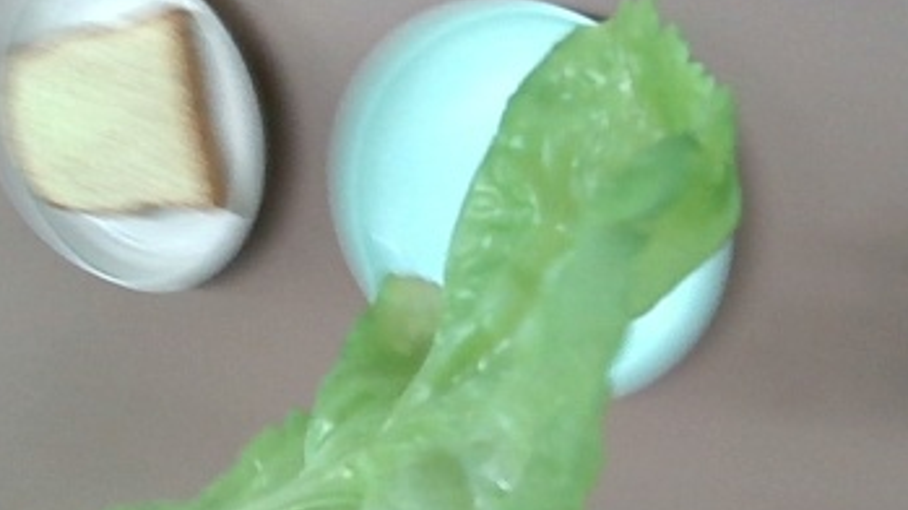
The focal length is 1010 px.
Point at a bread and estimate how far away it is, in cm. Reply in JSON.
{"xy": [107, 126], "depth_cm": 57.4}
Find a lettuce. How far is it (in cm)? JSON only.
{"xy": [443, 464], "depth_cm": 15.3}
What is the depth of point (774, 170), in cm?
45.6
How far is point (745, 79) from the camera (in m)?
0.450
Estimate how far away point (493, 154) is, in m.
0.161
